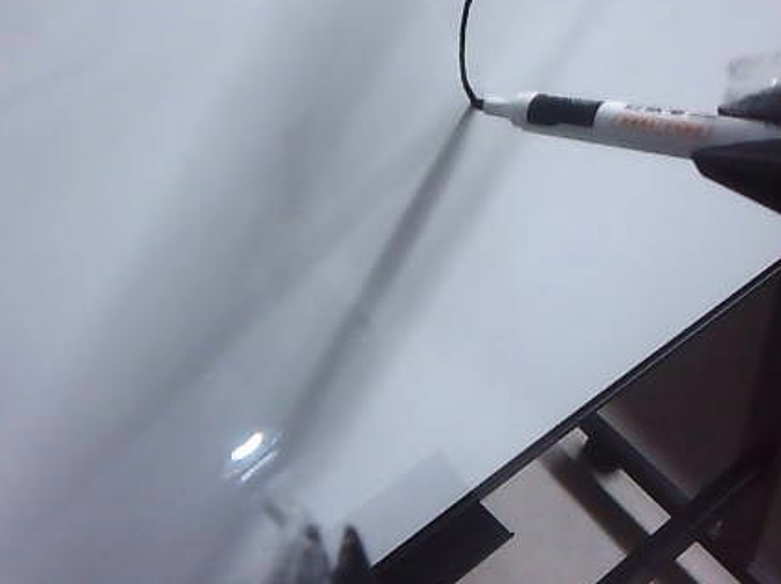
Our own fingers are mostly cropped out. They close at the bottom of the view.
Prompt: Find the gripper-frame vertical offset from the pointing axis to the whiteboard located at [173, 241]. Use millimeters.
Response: down: 62 mm

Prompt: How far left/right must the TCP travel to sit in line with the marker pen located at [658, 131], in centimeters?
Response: right: 8.7 cm

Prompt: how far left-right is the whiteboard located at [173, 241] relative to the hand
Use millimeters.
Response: left: 71 mm

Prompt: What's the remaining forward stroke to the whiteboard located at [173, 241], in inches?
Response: 7.0 in

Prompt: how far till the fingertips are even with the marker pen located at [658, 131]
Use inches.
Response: 7.2 in

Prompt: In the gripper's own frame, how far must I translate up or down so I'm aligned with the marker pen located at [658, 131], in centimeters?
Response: down: 2.3 cm

